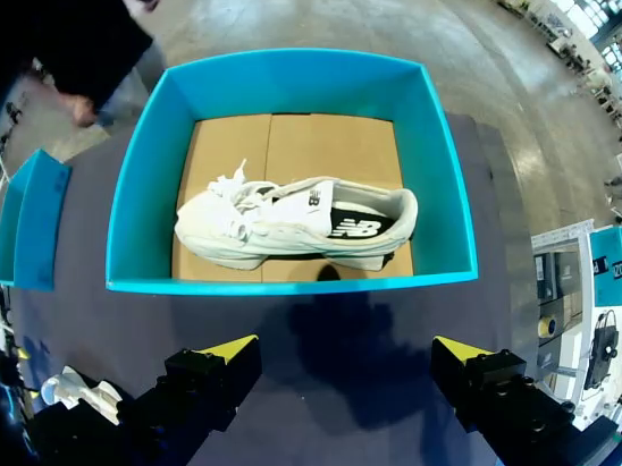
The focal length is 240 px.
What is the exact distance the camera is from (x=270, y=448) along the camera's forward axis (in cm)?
25.0

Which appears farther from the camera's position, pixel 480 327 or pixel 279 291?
pixel 480 327

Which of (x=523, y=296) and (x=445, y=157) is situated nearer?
(x=445, y=157)

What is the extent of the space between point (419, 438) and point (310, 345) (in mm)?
257

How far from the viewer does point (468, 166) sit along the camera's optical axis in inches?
14.48

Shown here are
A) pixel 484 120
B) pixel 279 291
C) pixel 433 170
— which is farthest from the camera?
pixel 484 120

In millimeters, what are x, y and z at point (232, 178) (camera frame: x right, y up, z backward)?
(-119, 82, -338)

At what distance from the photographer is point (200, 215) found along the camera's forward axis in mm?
256

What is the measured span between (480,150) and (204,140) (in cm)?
52.1

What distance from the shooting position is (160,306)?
0.30 meters

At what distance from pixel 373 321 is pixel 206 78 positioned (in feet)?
1.41

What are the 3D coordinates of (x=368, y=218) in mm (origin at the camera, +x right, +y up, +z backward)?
(64, 17, -265)

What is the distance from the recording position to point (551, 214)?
1.25 metres

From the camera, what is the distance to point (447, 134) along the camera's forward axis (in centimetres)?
22.1

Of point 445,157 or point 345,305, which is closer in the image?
point 445,157

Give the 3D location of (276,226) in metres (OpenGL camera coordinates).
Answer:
(-0.032, 0.006, -0.218)

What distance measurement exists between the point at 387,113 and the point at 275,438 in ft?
1.80

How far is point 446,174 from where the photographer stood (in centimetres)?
22.5

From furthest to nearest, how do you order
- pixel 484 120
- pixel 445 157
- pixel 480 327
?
pixel 484 120
pixel 480 327
pixel 445 157

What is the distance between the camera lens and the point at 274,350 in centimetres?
29.1

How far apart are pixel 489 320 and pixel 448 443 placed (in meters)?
0.25

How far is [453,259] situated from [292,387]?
0.27 meters

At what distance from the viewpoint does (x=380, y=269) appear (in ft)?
1.01
